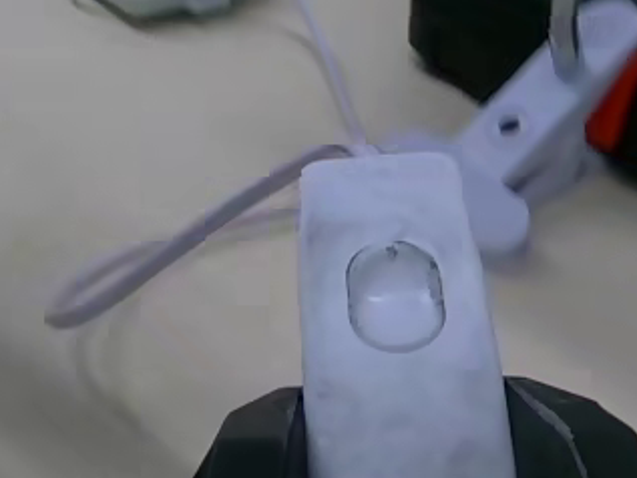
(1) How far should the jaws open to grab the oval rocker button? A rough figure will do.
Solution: 12 millimeters
